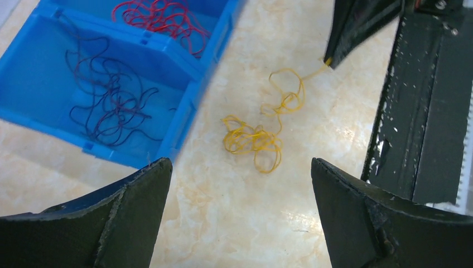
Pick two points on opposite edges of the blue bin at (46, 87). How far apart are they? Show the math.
Physical size ≈ 15.4 cm
Edges: (81, 147), (115, 29)
Size in pixels = √((115 - 81)² + (147 - 29)²) = 123 px
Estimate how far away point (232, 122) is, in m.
0.380
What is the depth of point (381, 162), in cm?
34.8
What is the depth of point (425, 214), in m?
0.068
